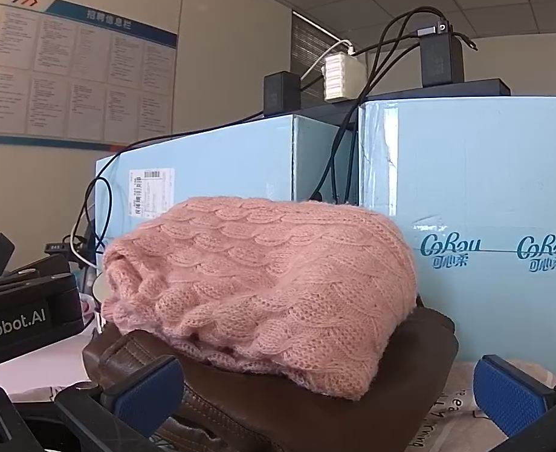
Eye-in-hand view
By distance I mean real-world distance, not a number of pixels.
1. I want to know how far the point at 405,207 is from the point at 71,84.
Approx. 216.5 centimeters
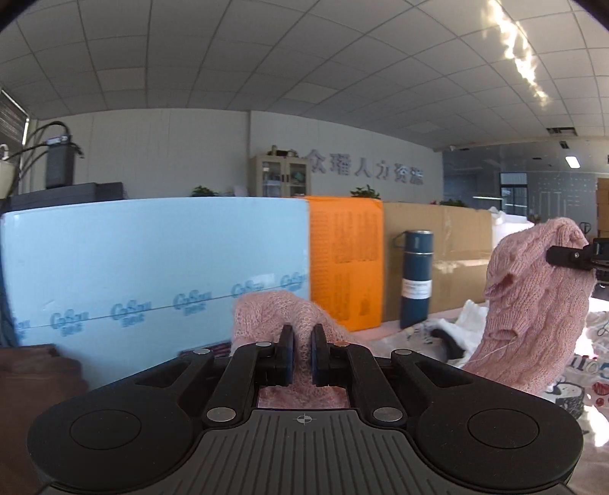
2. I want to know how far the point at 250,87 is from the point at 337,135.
Approx. 193.3 centimeters
